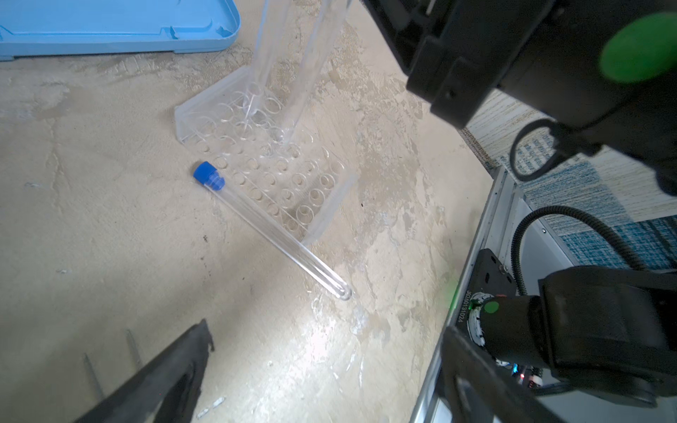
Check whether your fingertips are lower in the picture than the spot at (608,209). Yes
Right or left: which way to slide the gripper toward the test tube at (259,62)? Left
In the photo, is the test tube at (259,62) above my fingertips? Yes
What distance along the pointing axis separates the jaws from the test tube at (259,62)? 0.229 m
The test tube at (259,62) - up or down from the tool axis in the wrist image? Up
